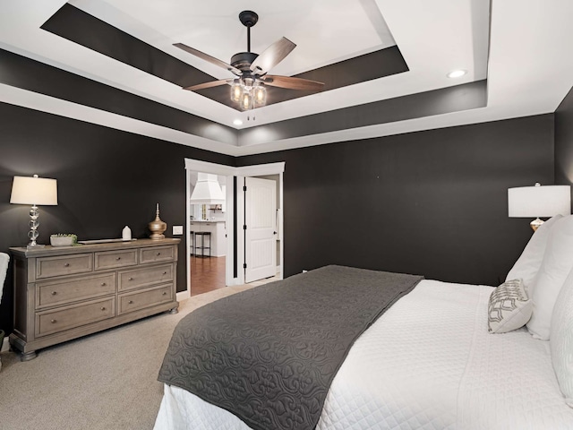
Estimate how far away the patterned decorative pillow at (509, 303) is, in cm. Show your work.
Edge pixels: (510, 279), (510, 331)
True span ≈ 24.5 cm
Apparent span = 331 - 279 = 52 px
Focal length ≈ 320 px
Distance = focal length · true span / apparent span = 320 · 24.5 / 52 = 150.8 cm
